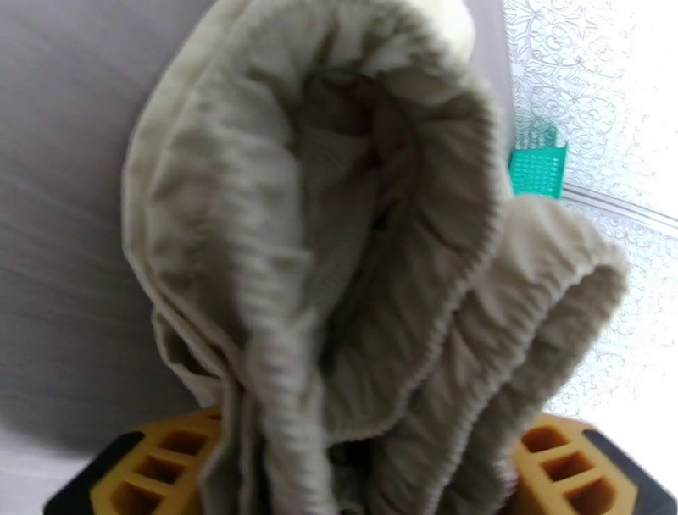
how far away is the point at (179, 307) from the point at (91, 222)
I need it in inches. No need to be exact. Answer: Estimated: 1 inch.
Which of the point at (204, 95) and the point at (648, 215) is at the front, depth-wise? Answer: That's the point at (204, 95).
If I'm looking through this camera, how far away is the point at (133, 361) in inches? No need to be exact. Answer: Roughly 3 inches from the viewpoint.
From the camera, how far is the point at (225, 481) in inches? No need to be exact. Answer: I'd estimate 2 inches.
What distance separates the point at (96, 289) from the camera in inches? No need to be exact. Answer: Roughly 3 inches.
